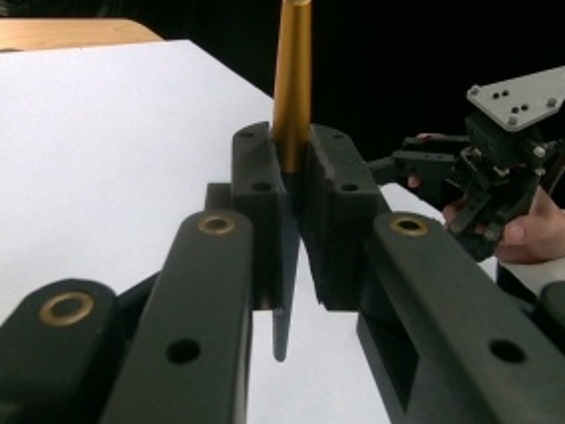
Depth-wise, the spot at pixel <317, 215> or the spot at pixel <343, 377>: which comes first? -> It's the spot at pixel <317, 215>.
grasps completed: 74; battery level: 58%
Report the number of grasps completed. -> 74 grasps
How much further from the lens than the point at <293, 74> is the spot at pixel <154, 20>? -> 1.443 m more distance.
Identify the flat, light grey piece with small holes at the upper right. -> It is a plate attached to the top of a dark mechanical device.
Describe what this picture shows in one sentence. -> A dark robotic gripper holds a slim object with a gold-coloured part above a white surface, while a hand is visible by another dark mechanical device on the right.
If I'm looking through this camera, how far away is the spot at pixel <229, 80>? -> Approximately 0.582 m.
